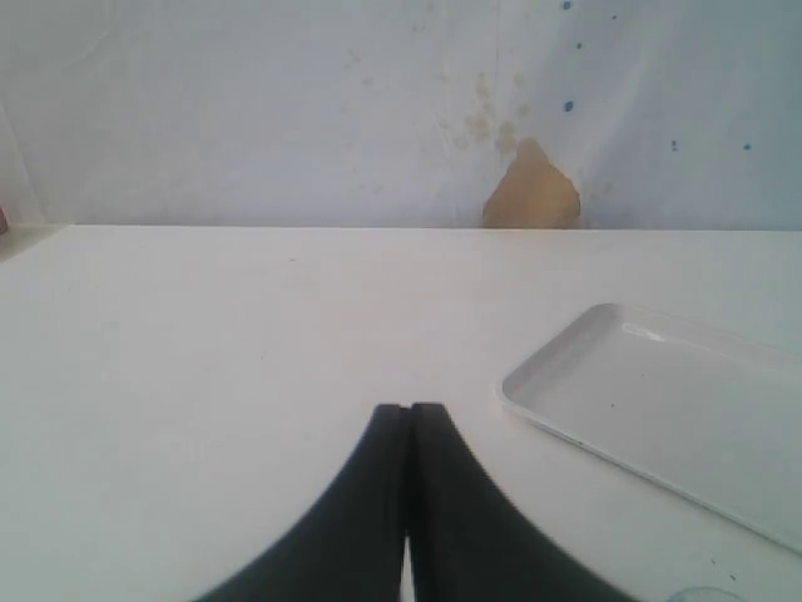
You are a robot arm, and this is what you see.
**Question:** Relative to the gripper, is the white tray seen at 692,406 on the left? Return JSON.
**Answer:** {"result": false}

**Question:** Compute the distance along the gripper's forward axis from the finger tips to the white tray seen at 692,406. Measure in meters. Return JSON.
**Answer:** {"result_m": 0.261}

